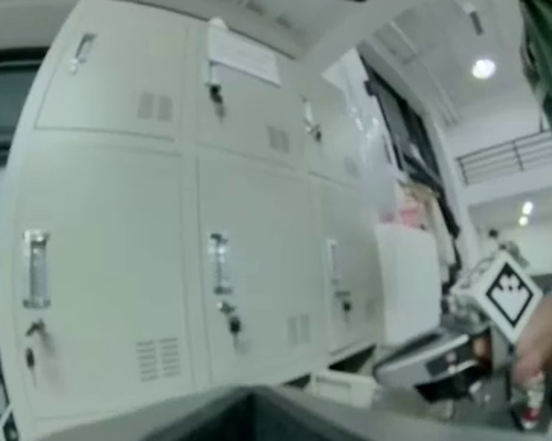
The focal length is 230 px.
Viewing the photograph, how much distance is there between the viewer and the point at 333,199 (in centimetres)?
61.9

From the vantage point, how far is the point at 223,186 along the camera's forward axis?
1.357 feet

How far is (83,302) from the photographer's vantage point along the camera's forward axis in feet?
0.724

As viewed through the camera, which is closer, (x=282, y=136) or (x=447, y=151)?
(x=282, y=136)

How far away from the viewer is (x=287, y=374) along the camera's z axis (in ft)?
1.210

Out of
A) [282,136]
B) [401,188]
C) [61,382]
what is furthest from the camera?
[401,188]

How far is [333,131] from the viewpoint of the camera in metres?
0.743

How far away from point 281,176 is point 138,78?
349 mm

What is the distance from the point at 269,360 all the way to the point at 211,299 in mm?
158

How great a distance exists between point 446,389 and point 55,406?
469 mm

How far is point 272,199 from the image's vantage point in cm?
47.9

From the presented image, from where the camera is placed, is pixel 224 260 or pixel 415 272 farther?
pixel 415 272

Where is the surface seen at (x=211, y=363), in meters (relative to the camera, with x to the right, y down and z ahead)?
(-0.097, 0.216, 0.294)

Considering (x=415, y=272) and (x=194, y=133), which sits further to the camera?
(x=415, y=272)

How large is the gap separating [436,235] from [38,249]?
1.948 m

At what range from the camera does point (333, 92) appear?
85.7cm

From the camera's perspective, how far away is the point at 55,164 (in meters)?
0.250

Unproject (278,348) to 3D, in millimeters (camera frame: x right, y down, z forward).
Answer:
(8, 232, 375)

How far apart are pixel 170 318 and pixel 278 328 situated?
0.200 m

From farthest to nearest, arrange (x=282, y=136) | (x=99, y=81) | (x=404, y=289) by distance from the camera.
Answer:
(x=404, y=289) → (x=282, y=136) → (x=99, y=81)

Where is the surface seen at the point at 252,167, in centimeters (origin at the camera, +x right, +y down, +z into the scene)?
(-4.7, -10.9, 47.3)

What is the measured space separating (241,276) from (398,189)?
1.447 meters

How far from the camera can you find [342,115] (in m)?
0.839
